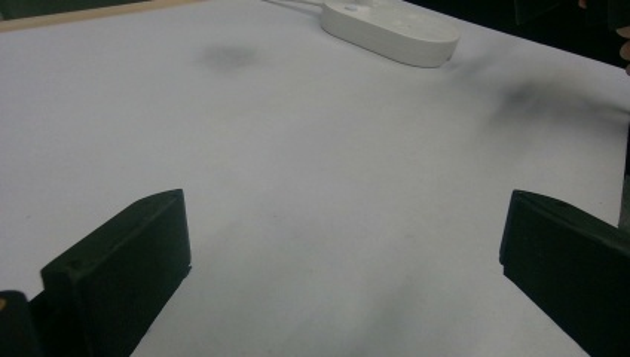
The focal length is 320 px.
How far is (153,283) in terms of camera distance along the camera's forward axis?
74 mm

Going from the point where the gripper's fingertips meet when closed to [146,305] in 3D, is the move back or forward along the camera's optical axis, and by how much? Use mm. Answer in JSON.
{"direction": "back", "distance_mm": 42}

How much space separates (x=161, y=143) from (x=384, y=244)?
0.162 m

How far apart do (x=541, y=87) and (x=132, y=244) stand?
0.438 metres

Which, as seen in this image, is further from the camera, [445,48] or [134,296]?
[445,48]

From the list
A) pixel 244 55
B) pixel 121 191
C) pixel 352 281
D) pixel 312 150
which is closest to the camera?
pixel 352 281

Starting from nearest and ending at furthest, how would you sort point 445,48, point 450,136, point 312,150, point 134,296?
point 134,296 < point 312,150 < point 450,136 < point 445,48

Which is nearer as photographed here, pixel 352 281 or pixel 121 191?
pixel 352 281

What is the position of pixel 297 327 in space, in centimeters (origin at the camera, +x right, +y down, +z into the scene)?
(-0.8, 6.6, 14.3)

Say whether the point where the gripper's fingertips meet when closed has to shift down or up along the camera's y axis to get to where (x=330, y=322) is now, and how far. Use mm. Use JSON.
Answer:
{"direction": "down", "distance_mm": 58}

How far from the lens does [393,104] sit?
0.973ft

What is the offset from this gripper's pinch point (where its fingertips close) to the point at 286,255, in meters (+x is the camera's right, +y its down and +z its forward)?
(-0.025, 0.033, 0.056)

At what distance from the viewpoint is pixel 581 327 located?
0.198ft

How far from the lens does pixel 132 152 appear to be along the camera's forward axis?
211mm

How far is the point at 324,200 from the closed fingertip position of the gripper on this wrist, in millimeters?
88

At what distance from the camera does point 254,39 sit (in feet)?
1.194

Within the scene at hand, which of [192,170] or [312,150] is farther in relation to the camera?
[312,150]

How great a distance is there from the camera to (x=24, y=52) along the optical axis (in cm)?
28.4

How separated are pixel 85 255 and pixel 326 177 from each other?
0.536 ft

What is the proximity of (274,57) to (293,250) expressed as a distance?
0.236m

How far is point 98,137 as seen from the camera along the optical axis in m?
0.217

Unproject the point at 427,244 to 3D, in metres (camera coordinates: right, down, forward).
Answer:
(0.065, 0.038, 0.186)

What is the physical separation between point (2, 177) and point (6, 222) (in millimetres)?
37

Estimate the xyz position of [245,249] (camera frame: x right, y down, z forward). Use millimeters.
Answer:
(-36, 37, 169)

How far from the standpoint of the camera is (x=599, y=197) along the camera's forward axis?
0.237 m

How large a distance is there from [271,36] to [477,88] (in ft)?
0.782

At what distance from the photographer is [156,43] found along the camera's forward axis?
0.328 meters
